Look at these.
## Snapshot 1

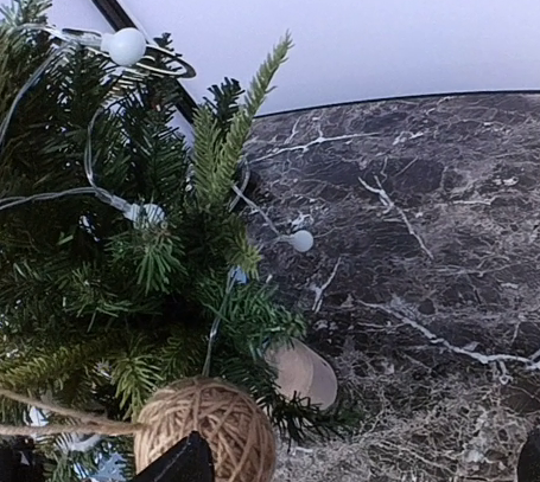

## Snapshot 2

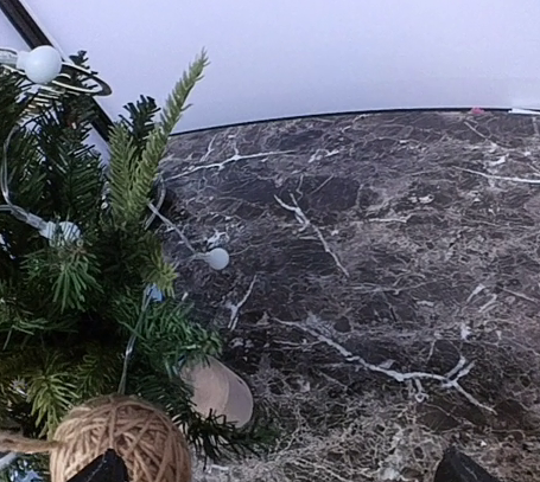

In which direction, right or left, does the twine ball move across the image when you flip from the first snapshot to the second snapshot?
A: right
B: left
B: left
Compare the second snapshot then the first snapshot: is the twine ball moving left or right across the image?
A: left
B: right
B: right
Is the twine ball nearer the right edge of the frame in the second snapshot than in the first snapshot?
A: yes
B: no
B: no
